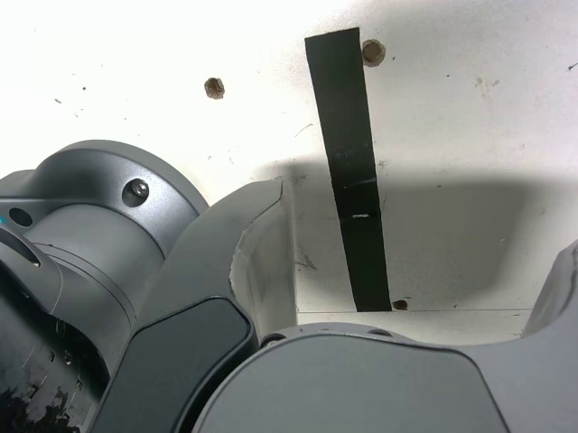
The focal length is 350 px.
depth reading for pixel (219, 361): 0.062 metres
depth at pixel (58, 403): 0.109 metres
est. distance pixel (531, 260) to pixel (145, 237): 0.186 metres
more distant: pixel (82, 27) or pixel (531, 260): Pixel (531, 260)
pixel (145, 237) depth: 0.168 metres
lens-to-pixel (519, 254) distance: 0.168 metres
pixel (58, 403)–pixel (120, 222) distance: 0.077 metres
